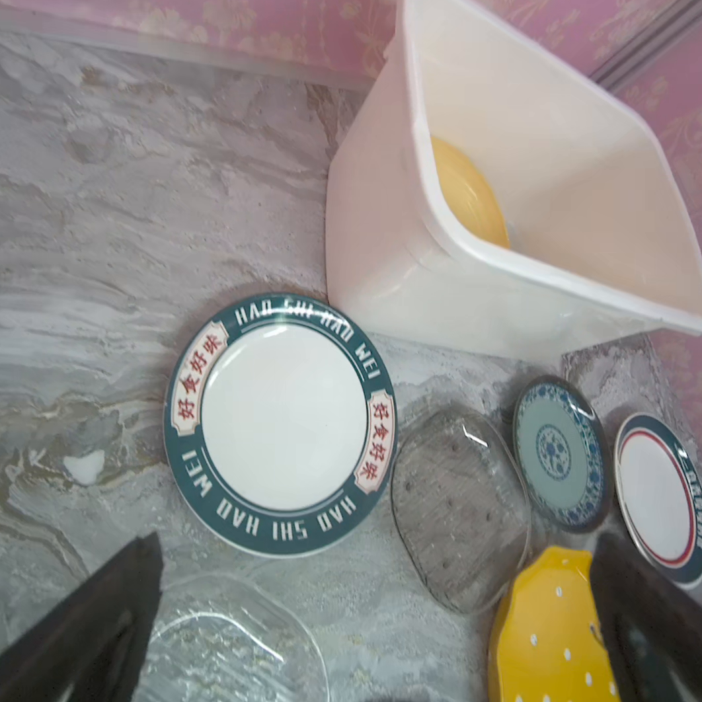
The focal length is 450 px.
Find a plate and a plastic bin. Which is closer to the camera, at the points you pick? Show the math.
Plate: at (281, 428), depth: about 34.0 cm
Plastic bin: at (563, 276), depth: about 28.8 cm
Comparison: 28.8 < 34.0
Closer to the camera: plastic bin
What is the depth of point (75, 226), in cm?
31.6
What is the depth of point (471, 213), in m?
0.497
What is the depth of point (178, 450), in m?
0.287
